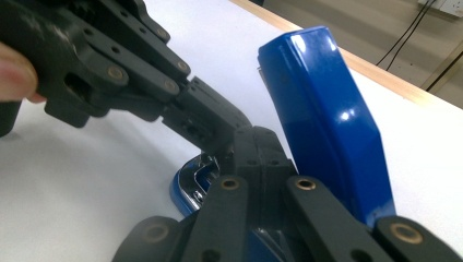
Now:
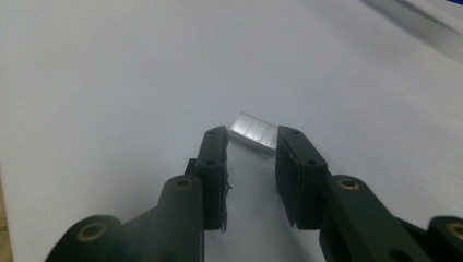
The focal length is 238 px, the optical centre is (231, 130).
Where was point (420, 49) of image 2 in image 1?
out of view
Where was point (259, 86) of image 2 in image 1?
out of view
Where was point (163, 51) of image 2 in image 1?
out of view
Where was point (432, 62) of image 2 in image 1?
out of view
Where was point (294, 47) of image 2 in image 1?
out of view
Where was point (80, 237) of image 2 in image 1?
on the gripper
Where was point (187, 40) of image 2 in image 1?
out of view
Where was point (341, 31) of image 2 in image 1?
out of view
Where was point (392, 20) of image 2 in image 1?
out of view
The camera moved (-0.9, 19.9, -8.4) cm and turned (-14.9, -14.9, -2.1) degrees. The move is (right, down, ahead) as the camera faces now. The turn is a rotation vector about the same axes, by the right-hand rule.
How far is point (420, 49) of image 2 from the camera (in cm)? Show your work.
Same point in image 1: out of view, so can't triangulate
Depth by eye ≈ 14.7 cm
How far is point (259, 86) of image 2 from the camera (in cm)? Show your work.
Same point in image 1: out of view, so can't triangulate
Depth by eye ≈ 13.6 cm
